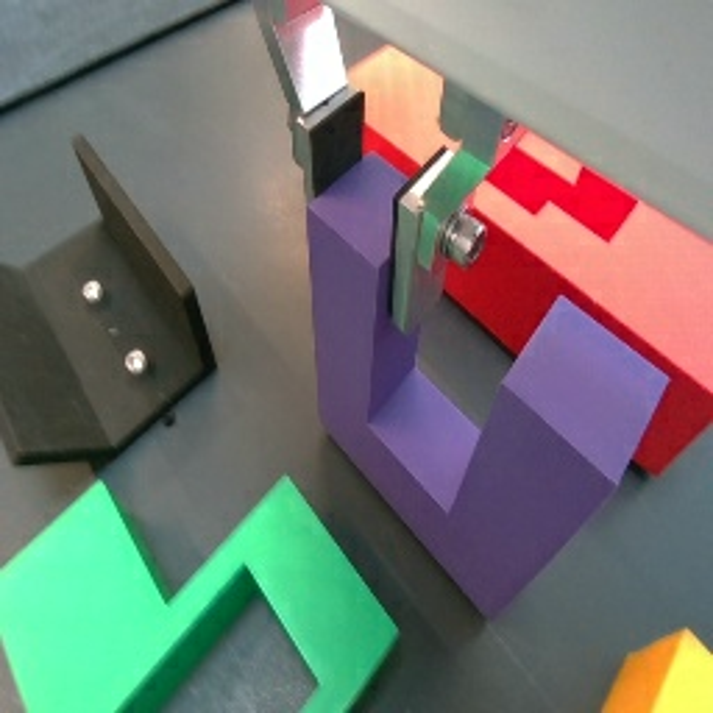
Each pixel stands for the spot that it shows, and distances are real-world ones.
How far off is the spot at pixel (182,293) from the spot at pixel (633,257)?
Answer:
20.4 centimeters
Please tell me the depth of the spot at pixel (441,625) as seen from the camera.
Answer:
17.7 centimeters
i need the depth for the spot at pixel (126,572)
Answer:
15.6 centimeters
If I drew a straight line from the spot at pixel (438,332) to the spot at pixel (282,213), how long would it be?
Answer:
12.1 centimeters
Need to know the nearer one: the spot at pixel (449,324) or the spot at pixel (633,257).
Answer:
the spot at pixel (633,257)
